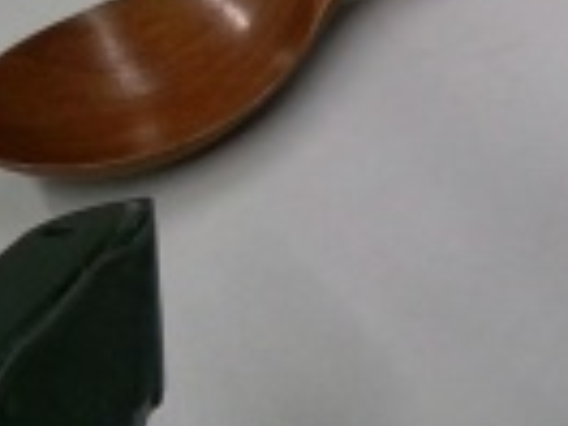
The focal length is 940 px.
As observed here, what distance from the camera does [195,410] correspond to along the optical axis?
137mm

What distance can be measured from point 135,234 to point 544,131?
3.38 inches

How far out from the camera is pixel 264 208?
0.158m

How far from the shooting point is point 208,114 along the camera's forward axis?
6.41 inches

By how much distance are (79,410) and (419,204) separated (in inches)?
3.25

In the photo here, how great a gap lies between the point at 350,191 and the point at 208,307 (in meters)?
0.030

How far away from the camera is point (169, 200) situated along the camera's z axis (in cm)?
16.4

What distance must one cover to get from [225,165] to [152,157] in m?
0.013

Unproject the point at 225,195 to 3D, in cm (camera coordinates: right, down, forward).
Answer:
(-0.9, -0.3, 16.1)

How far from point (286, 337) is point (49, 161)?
49mm

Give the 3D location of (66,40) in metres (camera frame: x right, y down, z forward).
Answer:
(-0.038, -0.031, 0.176)

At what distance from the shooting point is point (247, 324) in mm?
144

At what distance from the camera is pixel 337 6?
18.5 cm

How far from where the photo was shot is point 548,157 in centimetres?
14.9

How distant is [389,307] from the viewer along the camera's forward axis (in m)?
0.139

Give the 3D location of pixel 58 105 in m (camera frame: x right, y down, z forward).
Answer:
(-0.037, -0.018, 0.167)

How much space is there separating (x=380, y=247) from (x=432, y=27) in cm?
5.1

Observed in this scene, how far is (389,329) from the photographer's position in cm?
13.7
